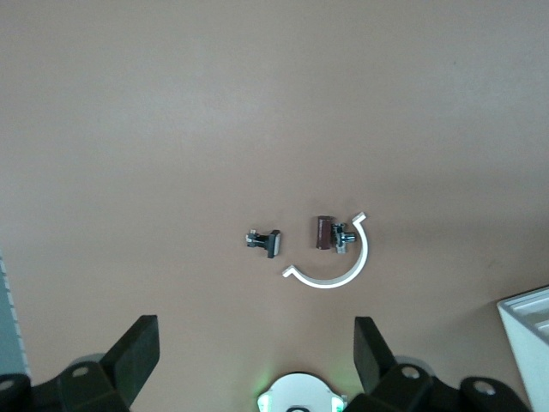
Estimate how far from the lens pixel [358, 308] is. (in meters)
Approximately 0.686 meters.
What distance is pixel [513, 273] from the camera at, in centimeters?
Approximately 64.1 centimeters.
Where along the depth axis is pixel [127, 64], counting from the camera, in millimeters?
Approximately 623 millimeters.
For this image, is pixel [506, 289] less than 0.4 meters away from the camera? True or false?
False.
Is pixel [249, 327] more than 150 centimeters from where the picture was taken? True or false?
False.
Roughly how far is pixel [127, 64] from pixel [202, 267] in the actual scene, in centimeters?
Approximately 42.1 centimeters.
